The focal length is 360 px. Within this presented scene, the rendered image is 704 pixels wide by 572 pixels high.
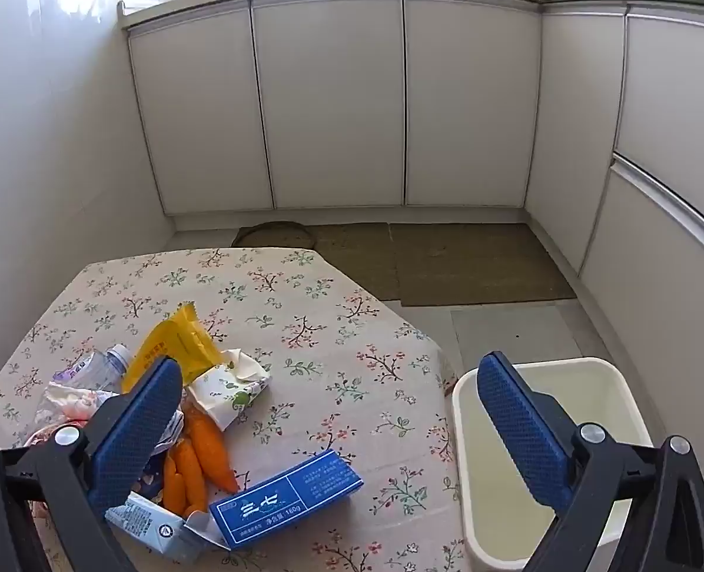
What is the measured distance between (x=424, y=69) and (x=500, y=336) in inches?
27.68

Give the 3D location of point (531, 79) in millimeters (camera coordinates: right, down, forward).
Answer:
(523, -572, 818)

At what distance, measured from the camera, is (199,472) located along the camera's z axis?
0.879 ft

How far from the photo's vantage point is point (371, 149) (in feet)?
3.212

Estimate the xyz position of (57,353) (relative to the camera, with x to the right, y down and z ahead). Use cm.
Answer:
(-41.6, 10.8, 38.8)

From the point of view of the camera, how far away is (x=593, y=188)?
0.672m

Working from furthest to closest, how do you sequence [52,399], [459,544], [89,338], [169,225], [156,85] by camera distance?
[169,225] → [156,85] → [89,338] → [52,399] → [459,544]

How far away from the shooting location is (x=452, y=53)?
31.34 inches

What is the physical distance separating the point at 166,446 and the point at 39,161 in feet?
2.301

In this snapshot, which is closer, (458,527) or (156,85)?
(458,527)

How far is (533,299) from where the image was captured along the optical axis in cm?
85.6

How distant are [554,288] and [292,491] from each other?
2.934ft

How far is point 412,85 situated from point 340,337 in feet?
2.478

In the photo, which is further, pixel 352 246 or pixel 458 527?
pixel 352 246

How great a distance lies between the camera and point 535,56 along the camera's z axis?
0.774 meters

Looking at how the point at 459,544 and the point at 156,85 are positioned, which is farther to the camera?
the point at 156,85

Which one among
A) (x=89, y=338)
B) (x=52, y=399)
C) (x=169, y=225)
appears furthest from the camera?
(x=169, y=225)

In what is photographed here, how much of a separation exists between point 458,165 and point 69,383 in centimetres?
104.7

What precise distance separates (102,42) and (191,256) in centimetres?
72.9

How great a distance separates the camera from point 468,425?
0.376 meters

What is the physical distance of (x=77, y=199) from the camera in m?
0.678

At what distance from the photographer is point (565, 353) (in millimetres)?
708

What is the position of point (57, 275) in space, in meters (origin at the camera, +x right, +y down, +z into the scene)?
(-0.662, -0.009, 0.624)
